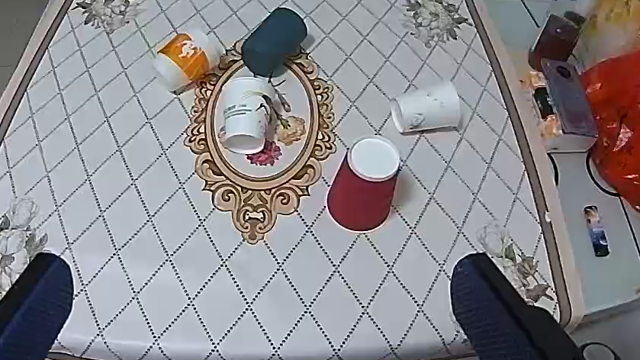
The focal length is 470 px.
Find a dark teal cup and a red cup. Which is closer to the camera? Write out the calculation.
Dark teal cup: at (274, 50), depth ≈ 71.5 cm
Red cup: at (362, 184), depth ≈ 51.6 cm
Depths: 51.6 < 71.5
Answer: red cup
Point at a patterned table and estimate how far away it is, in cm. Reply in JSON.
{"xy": [117, 272], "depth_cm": 53.7}
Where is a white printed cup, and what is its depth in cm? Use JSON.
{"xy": [247, 115], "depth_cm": 62.5}
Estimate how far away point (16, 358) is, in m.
0.078
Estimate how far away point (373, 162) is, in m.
0.515
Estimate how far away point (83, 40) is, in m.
0.811
